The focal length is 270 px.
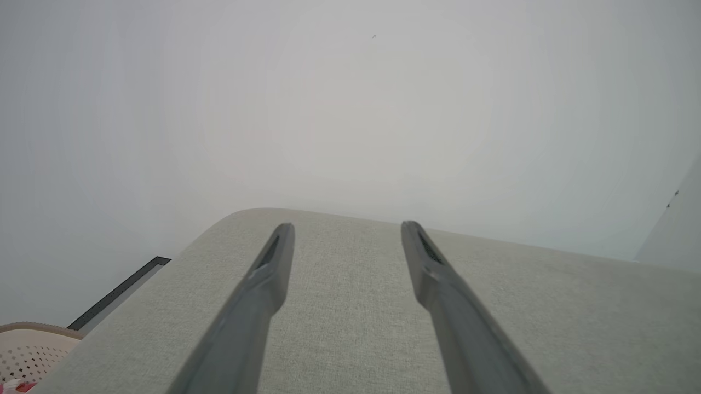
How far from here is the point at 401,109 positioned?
0.610m

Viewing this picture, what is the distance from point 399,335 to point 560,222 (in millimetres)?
639

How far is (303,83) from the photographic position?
606 mm

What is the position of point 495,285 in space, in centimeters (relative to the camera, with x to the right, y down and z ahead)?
(20.2, 13.6, 36.0)

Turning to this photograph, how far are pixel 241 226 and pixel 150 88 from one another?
46.0 cm

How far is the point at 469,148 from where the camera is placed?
0.631 meters

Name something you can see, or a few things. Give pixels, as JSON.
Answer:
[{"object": "perforated pinkish basket", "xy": [27, 350]}]

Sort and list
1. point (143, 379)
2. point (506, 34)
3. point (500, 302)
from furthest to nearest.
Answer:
point (506, 34), point (500, 302), point (143, 379)

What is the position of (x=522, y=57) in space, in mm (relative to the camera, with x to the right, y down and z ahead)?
(368, -269, 550)

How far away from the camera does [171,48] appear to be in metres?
0.610

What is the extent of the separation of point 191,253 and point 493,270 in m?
0.449

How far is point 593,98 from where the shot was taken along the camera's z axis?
0.567 meters

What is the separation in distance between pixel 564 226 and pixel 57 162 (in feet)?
4.004

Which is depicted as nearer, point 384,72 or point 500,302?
point 500,302

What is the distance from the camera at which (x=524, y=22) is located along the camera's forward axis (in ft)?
1.706

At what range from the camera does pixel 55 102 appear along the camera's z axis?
1.779 feet

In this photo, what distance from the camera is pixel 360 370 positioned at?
0.244 meters

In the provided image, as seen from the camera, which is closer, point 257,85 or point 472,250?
point 472,250
